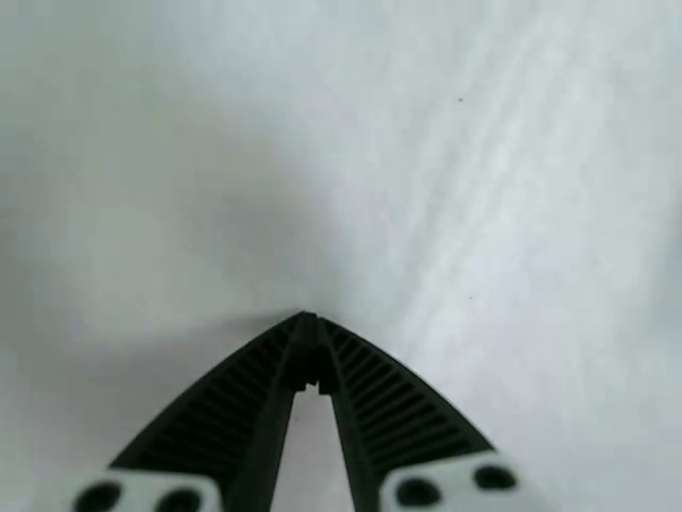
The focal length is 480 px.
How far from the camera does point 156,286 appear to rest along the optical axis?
12.6 centimetres

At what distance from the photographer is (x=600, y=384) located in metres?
0.124

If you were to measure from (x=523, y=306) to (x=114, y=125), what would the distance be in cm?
10.8

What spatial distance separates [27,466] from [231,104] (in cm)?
12.7

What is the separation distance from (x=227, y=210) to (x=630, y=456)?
0.408 ft

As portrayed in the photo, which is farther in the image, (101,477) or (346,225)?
(346,225)

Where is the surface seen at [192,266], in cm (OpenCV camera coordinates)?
(-3.8, 0.3, 12.3)

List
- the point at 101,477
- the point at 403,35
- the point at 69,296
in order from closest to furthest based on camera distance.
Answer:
the point at 101,477 → the point at 403,35 → the point at 69,296

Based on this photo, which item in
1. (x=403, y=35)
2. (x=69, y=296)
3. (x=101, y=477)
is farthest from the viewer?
(x=69, y=296)

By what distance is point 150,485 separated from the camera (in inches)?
2.85

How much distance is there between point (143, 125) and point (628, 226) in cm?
11.6

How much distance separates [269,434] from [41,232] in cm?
8.1

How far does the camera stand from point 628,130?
0.348 ft

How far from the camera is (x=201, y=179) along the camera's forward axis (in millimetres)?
116

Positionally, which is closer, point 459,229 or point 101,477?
point 101,477

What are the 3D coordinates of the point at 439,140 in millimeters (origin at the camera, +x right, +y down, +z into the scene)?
(23, -26, 110)

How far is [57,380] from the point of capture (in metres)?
0.136

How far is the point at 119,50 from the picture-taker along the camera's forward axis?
0.109 meters

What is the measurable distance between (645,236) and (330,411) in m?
0.090

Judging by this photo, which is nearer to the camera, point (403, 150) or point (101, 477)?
point (101, 477)

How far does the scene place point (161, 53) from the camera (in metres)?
0.109

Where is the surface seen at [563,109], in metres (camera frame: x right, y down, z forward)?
(0.049, -0.032, 0.106)

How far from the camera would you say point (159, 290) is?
12.6 centimetres
